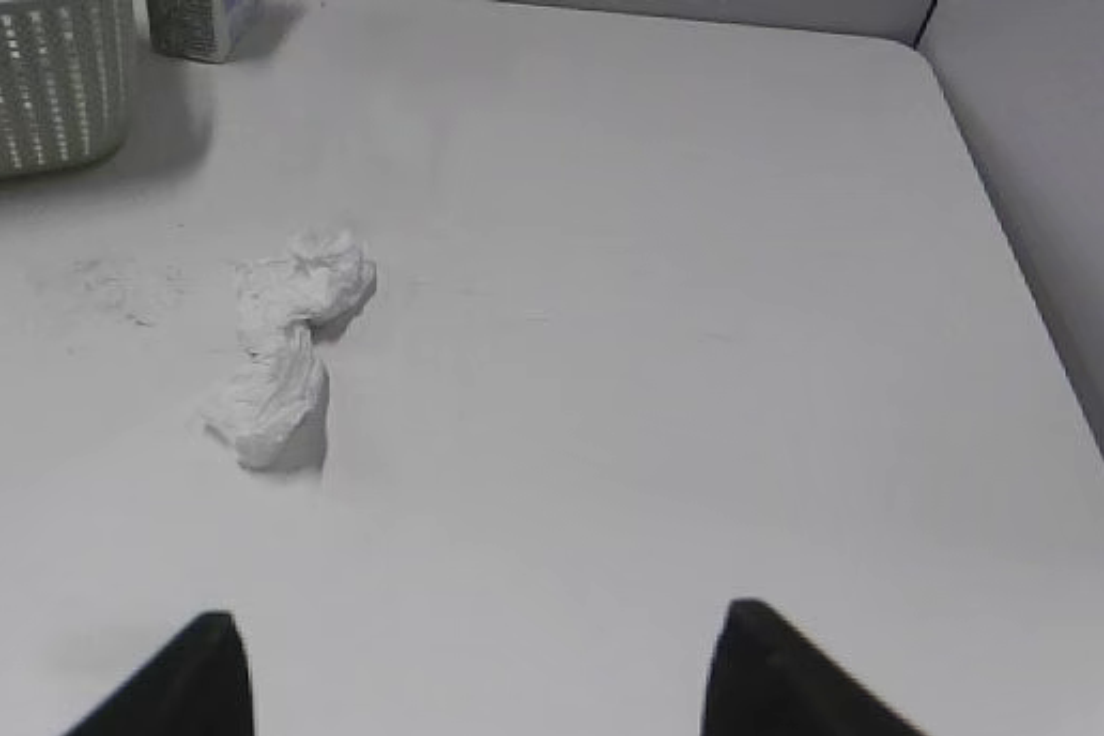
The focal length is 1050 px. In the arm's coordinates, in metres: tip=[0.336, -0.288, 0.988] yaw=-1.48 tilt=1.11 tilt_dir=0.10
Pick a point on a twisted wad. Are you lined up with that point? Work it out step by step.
Twisted wad: pixel (283, 349)
Where the gripper would land if lowered vertically: below the picture
Offset right in the picture ≈ -0.080 m
Offset up in the picture ≈ 0.250 m
Picture right, in the arm's axes = (cos(yaw), sin(yaw)) = (cos(-1.48), sin(-1.48)) = (0.091, -0.996)
Picture up, in the arm's axes = (-sin(yaw), cos(yaw)) = (0.996, 0.091)
Move = offset right * picture right + offset up * picture up = -0.080 * (0.091, -0.996) + 0.250 * (0.996, 0.091) = (0.242, 0.102) m
Target = tip + move = (0.336, -0.288) + (0.242, 0.102) = (0.578, -0.186) m
Length of the move = sqrt(0.242^2 + 0.102^2) = 0.263 m
Lined up (within 0.02 m)? 0.263 >= 0.02, so no
